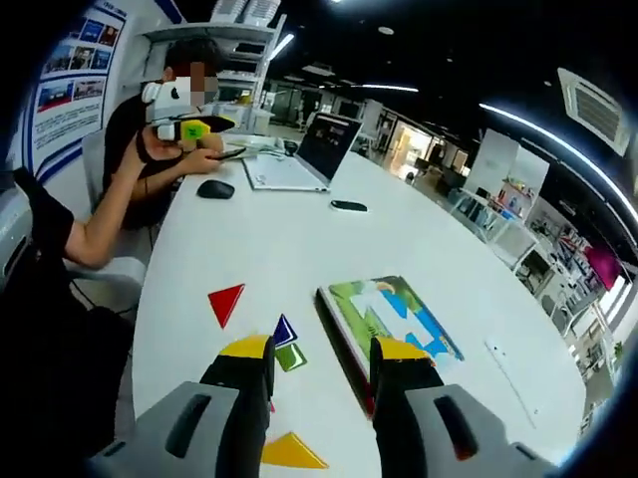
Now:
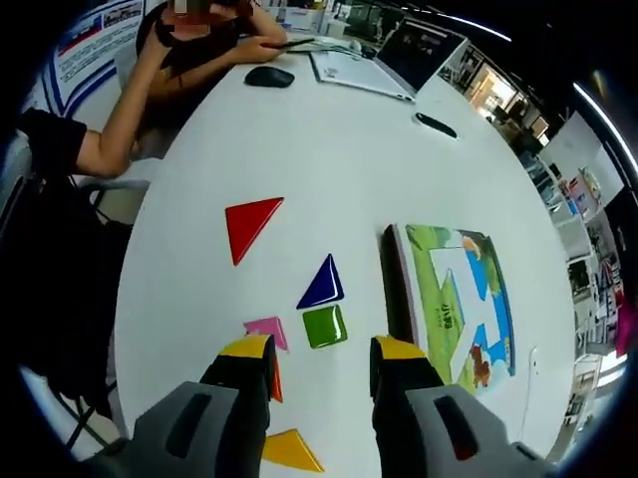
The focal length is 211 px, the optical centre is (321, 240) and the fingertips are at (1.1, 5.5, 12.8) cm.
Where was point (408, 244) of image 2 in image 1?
[332, 297]
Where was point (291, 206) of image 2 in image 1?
[252, 287]
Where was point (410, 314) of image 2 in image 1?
[345, 339]
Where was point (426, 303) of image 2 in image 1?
[354, 328]
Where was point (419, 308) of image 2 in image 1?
[350, 332]
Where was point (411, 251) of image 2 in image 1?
[335, 301]
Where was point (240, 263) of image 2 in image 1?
[225, 327]
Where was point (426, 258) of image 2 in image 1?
[347, 302]
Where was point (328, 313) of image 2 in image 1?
[289, 348]
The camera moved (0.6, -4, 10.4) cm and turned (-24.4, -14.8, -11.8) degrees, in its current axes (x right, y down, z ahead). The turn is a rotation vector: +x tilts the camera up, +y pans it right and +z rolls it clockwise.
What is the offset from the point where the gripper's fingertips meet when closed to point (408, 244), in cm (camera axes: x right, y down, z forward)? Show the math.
Same point in image 1: (332, 297)
Lens distortion: too large to triangulate
Depth: about 19.1 cm
Right of the camera: about 8.3 cm
Down from the camera: about 0.4 cm
From the fingertips = (right, down, depth) - fingertips = (8.3, 0.4, 19.1) - (1.1, 5.5, 12.8) = (7.2, -5.1, 6.3) cm
Between the fingers? no
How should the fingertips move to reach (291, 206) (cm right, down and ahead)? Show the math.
Same point in image 1: (252, 287)
Lens distortion: too large to triangulate
Depth: about 20.8 cm
Right of the camera = (x - centre x) * depth / focal length = (291 - 321) * 20.8 / 211 = -3.0 cm
Down from the camera = (y - centre y) * depth / focal length = (206 - 240) * 20.8 / 211 = -3.4 cm
From the fingertips = (right, down, depth) - fingertips = (-3.0, -3.4, 20.8) - (1.1, 5.5, 12.8) = (-4.1, -8.9, 8.0) cm
Between the fingers? no
